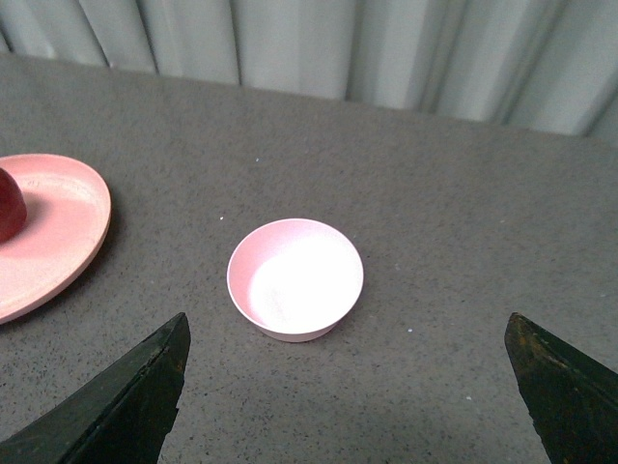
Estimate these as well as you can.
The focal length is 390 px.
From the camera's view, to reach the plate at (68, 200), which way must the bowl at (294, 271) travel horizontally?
left
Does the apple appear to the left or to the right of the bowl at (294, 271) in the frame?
left
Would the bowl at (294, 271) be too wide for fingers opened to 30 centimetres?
nope
